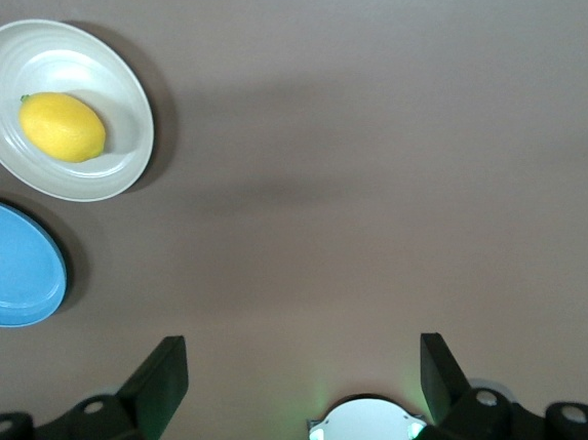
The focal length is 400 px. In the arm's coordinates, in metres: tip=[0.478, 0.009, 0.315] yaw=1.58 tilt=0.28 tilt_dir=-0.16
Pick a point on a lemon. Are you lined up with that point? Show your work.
Lemon: at (57, 122)
Going straight down, the gripper lands at: (331, 140)
Gap right in the image ≈ -0.274 m
Gap up in the image ≈ 0.037 m
Image right, in the arm's axes = (cos(yaw), sin(yaw)) = (cos(1.58), sin(1.58)) = (-0.009, 1.000)
Image up, in the arm's axes = (-sin(yaw), cos(yaw)) = (-1.000, -0.009)
Move = gap right · image right + gap up · image up = -0.274 · (-0.009, 1.000) + 0.037 · (-1.000, -0.009) = (-0.035, -0.274) m
Target = tip + move = (0.478, 0.009) + (-0.035, -0.274) = (0.443, -0.265) m
Distance to move = √((-0.035)² + (-0.274)²) = 0.276 m
Lined up (within 0.02 m)? 0.276 ≥ 0.02, so no
